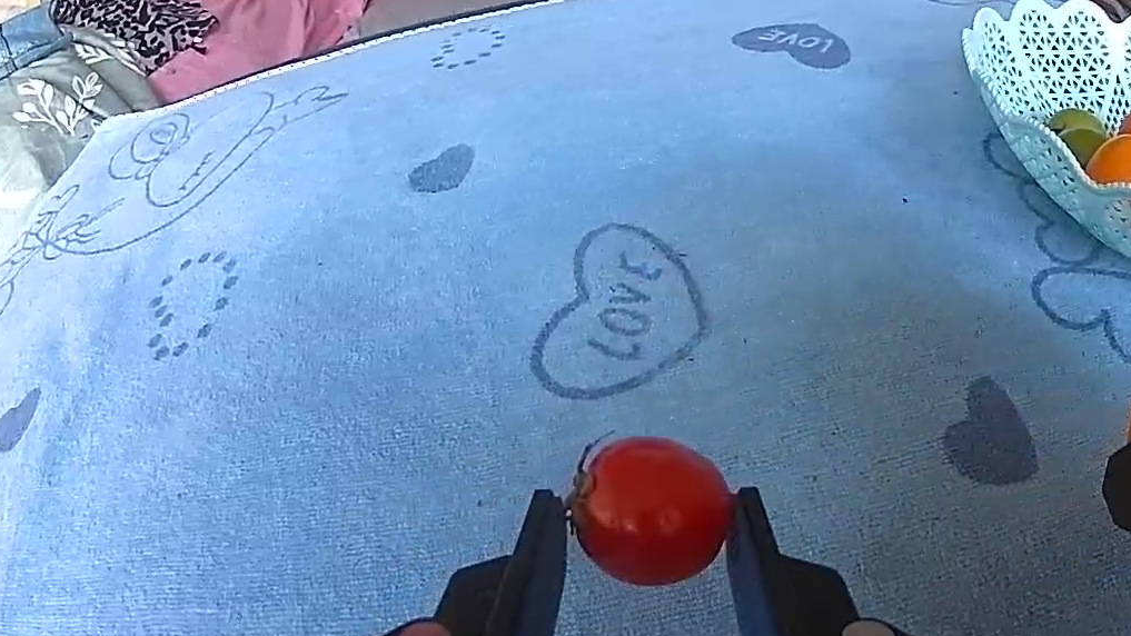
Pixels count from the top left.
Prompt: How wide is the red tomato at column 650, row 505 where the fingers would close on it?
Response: 2.7 cm

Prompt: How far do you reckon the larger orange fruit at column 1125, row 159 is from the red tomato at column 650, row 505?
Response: 21.6 cm

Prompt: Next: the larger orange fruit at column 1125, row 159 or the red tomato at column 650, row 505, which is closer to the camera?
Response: the red tomato

